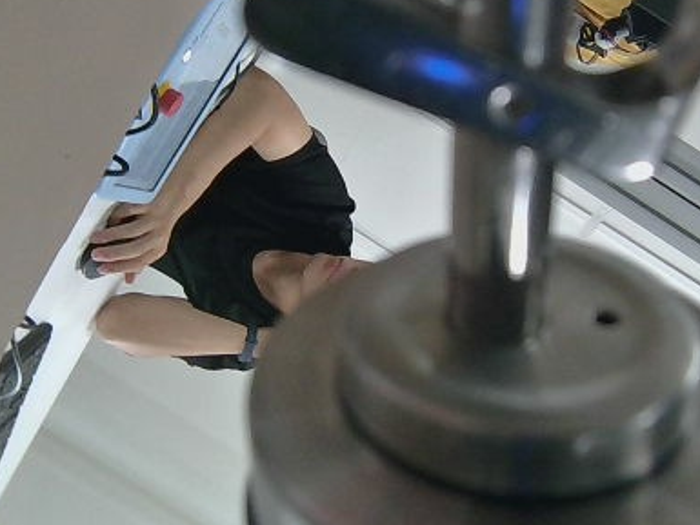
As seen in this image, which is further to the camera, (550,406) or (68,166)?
(68,166)

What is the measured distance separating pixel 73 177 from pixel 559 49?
1.615ft

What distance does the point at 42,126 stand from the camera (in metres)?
0.472

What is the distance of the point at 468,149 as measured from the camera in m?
0.125

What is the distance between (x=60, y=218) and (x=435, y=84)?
0.520 m

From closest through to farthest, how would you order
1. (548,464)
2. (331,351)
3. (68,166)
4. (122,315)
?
(548,464) → (331,351) → (68,166) → (122,315)

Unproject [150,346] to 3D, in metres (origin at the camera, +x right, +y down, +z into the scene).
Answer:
(-0.315, 0.131, 1.350)

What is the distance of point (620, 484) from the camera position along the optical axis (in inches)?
5.03

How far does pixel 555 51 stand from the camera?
117 millimetres

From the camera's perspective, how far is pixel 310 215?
1497 mm

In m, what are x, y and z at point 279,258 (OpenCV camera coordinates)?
(-0.126, -0.007, 1.508)

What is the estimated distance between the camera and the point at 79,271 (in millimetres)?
1100

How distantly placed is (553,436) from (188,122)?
3.133ft

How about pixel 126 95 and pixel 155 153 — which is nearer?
pixel 126 95

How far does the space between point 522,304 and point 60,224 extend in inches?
20.29

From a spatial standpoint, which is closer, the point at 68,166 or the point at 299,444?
the point at 299,444

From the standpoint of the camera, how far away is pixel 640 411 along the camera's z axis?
125 mm

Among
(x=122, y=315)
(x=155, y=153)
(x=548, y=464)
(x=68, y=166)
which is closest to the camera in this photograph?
(x=548, y=464)

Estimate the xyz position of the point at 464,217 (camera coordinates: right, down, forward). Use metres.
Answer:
(0.018, -0.007, 0.130)

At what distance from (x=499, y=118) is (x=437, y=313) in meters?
0.041

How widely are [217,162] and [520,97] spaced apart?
1131 millimetres

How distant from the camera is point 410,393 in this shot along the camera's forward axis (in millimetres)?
131

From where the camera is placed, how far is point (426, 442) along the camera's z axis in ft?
0.424
